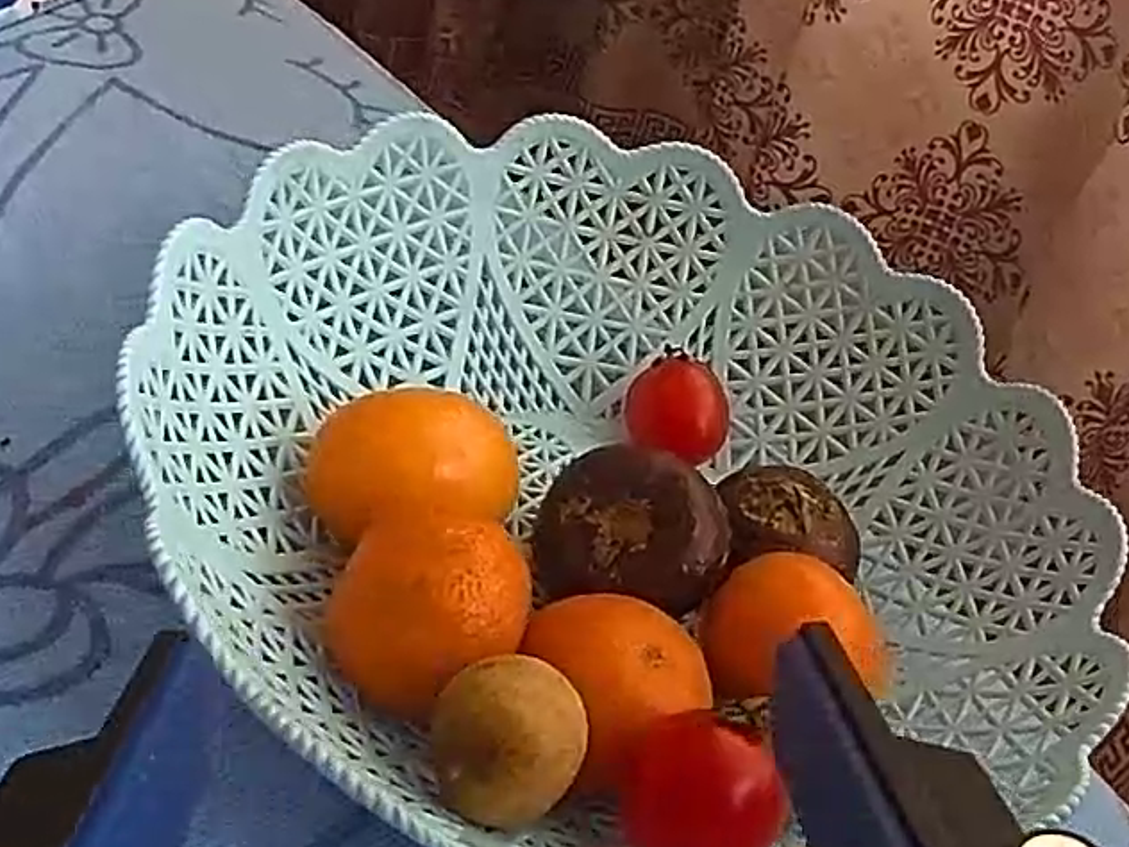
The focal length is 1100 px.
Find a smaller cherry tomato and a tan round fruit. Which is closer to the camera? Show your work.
Smaller cherry tomato: pixel (676, 410), depth ≈ 26.9 cm
Tan round fruit: pixel (510, 740), depth ≈ 16.3 cm
Comparison: 16.3 < 26.9
Closer to the camera: tan round fruit
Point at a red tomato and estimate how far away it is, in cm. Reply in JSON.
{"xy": [702, 803], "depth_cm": 16.0}
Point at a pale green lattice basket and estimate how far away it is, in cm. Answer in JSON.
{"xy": [560, 240], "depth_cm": 29.6}
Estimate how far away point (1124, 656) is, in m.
0.188
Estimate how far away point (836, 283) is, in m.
0.290
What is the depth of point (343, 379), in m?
0.255
